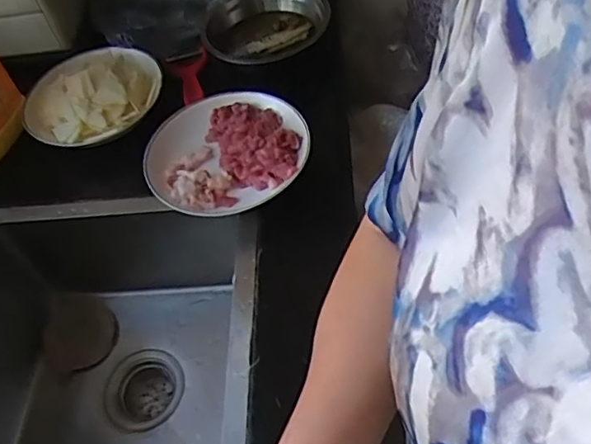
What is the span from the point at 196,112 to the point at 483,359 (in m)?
0.56

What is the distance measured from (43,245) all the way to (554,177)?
2.208 ft

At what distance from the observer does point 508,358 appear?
0.26 metres

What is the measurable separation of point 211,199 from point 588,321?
48.6 cm

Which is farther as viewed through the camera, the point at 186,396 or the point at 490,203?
the point at 186,396

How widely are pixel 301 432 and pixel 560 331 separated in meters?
0.18

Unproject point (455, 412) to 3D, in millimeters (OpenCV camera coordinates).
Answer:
(74, 89, 273)

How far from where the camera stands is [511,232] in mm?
254

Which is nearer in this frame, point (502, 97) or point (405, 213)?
point (502, 97)

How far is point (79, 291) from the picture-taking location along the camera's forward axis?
81.9cm

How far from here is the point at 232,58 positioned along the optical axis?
0.83 meters

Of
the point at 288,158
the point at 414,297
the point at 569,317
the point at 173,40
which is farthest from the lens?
the point at 173,40

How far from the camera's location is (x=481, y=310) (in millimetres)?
266

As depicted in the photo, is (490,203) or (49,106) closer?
(490,203)

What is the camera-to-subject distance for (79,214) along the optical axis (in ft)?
2.33

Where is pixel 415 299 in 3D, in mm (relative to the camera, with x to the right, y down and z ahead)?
(62, 41, 305)

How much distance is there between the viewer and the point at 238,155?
68.6 centimetres

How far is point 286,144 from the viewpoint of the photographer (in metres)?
0.68

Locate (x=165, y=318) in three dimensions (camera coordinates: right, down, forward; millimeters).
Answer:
(-186, 138, 808)

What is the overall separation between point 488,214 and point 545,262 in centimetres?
3.6

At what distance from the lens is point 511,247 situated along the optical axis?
0.25 meters

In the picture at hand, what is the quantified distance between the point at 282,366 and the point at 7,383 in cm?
42.3

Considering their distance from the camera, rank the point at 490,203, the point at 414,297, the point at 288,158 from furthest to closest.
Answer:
the point at 288,158
the point at 414,297
the point at 490,203
